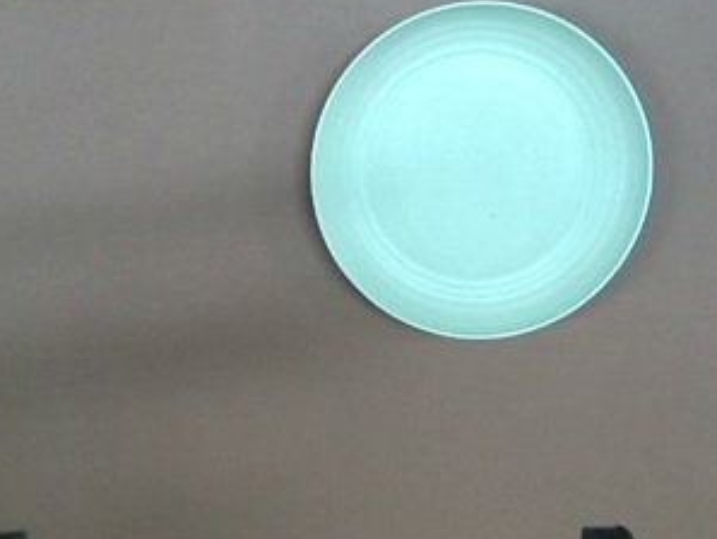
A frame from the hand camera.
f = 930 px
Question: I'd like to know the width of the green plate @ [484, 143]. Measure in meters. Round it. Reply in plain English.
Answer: Measured across, the green plate @ [484, 143] comes to 0.22 m.

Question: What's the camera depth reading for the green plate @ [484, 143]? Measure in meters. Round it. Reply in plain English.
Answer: The distance between the lens and the green plate @ [484, 143] is 0.63 m.

